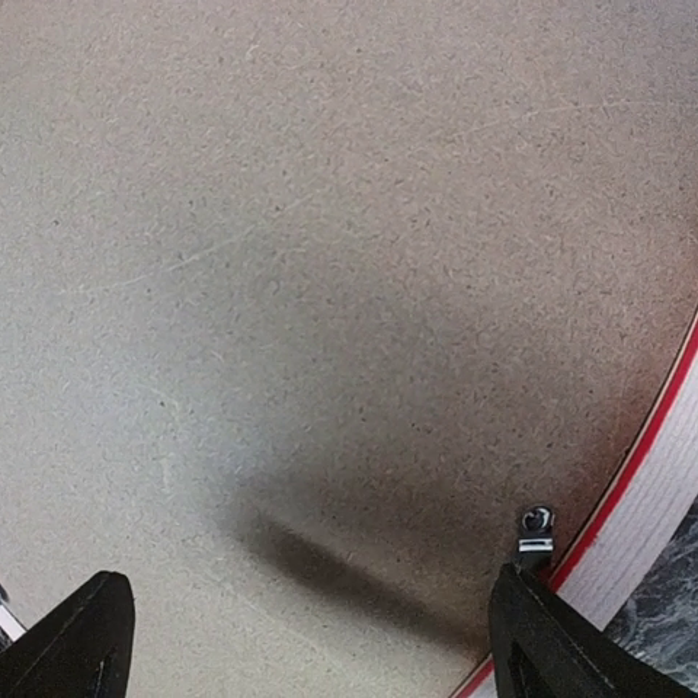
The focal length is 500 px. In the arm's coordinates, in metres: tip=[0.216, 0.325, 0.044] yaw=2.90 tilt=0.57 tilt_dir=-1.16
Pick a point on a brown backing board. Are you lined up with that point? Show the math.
Brown backing board: at (262, 297)
Going straight down, the gripper lands at: (342, 565)
Offset right in the picture ≈ -0.019 m
Offset up in the picture ≈ 0.064 m
Picture right, in the arm's axes = (cos(yaw), sin(yaw)) = (cos(2.90), sin(2.90)) = (-0.971, 0.239)
Picture up, in the arm's axes = (-sin(yaw), cos(yaw)) = (-0.239, -0.971)
Move = offset right × picture right + offset up × picture up = -0.019 × (-0.971, 0.239) + 0.064 × (-0.239, -0.971) = (0.003, -0.067) m
New position = tip + move = (0.216, 0.325) + (0.003, -0.067) = (0.219, 0.258) m
Length of the move = √(0.003² + (-0.067)²) = 0.067 m
Lined up (within 0.02 m)? 0.067 ≥ 0.02, so no
